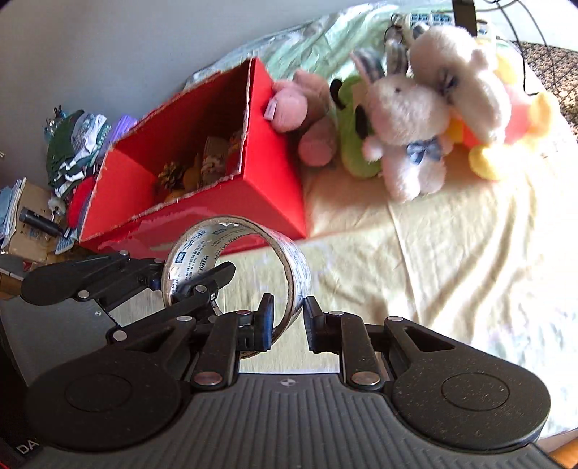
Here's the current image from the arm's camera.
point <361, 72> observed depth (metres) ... 0.224
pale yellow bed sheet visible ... yes
